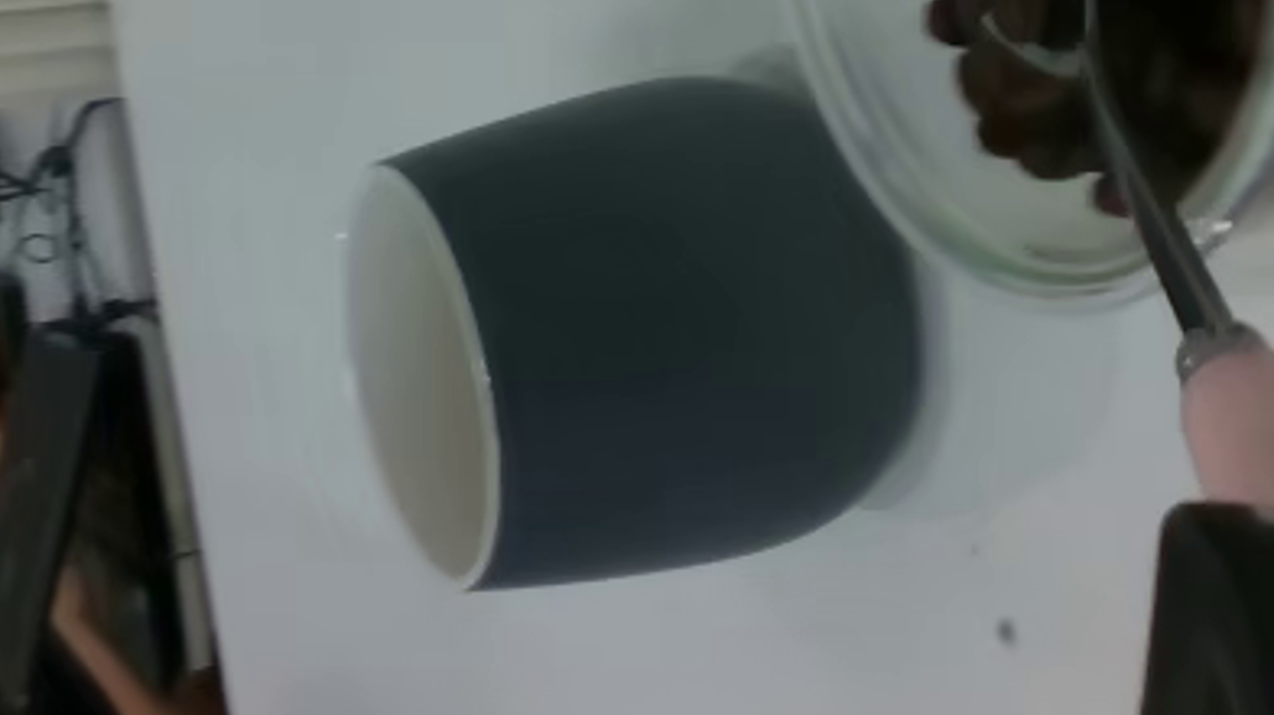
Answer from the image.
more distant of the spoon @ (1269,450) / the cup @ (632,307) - the cup
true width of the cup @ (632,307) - 111 millimeters
